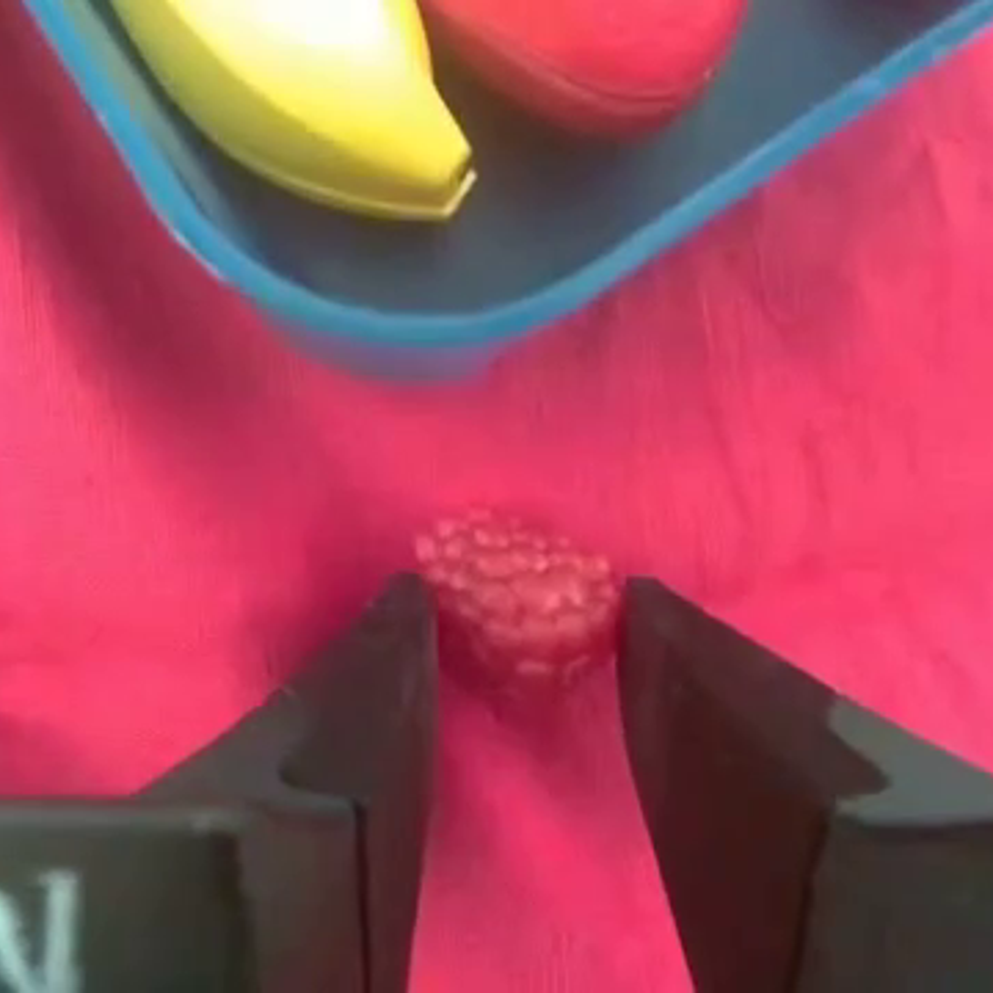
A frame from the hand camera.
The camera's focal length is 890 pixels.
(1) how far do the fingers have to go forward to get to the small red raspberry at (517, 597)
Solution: 6mm
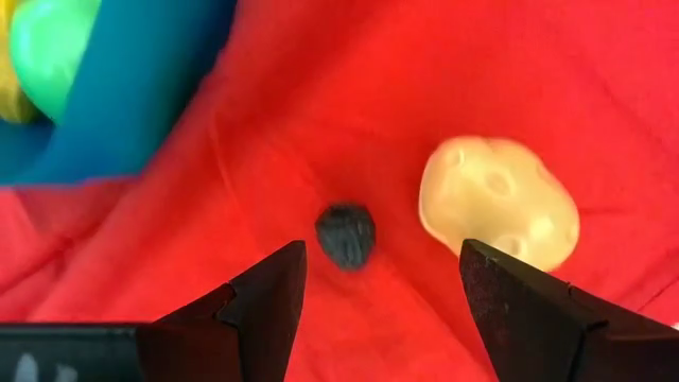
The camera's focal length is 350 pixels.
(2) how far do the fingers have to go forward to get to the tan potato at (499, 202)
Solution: 11mm
